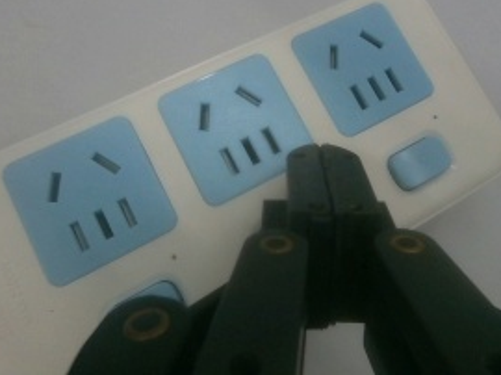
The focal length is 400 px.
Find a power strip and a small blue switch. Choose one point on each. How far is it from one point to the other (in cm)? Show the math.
Power strip: at (110, 208), depth ≈ 10.2 cm
Small blue switch: at (418, 162), depth ≈ 11.5 cm
Offset across the image ≈ 8.3 cm
Depth offset = 11.5 - 10.2 = 1.3 cm
Straight-line distance = √(offset across the image² + depth offset²) = √(8.3² + 1.3²) = 8.4 cm
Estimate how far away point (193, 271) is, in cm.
10.2
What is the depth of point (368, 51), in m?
0.122
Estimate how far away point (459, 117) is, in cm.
12.1
